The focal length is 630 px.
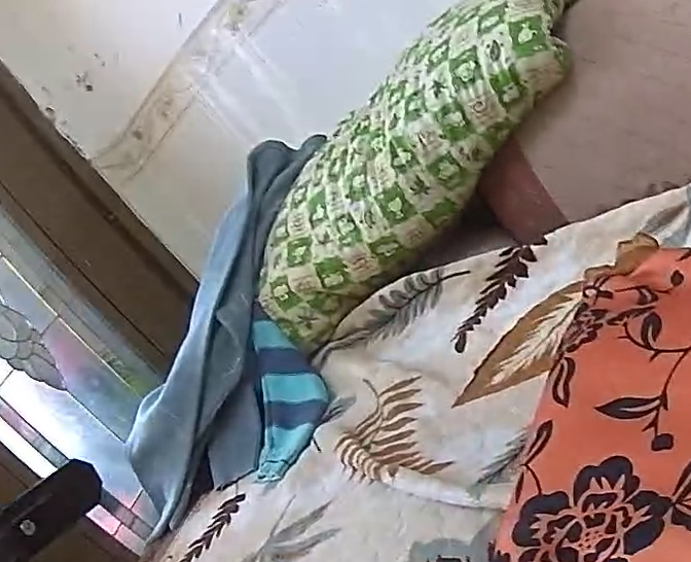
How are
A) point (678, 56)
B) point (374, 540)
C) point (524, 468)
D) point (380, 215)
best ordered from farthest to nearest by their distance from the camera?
point (380, 215) → point (678, 56) → point (374, 540) → point (524, 468)

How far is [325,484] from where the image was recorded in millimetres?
598

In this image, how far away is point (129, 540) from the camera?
1175mm

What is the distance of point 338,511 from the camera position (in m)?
0.541

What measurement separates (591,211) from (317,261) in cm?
33.8

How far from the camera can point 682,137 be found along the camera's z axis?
0.578 metres

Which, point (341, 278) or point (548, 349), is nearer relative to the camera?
point (548, 349)

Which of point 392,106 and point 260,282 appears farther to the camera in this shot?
point 260,282

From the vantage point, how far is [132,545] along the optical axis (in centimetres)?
117.6

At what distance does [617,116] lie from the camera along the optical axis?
2.035 feet

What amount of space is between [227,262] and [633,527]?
0.708 metres

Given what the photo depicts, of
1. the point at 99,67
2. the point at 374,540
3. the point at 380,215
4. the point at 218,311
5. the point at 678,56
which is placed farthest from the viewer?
the point at 99,67

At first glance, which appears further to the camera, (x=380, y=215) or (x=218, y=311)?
(x=218, y=311)

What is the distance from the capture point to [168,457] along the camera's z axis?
2.760 ft

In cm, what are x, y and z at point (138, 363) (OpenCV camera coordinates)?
(-47.0, 16.2, 135.9)

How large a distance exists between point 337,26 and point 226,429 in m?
0.704

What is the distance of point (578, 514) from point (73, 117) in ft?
4.941

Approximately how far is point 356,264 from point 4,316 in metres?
0.854

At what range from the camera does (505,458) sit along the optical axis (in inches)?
17.02

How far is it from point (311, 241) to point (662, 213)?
43.7 cm

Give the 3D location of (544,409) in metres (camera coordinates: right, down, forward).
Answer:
(0.112, 0.072, 0.338)

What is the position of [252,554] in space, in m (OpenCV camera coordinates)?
(-0.105, 0.267, 0.597)

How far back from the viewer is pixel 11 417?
3.703 ft
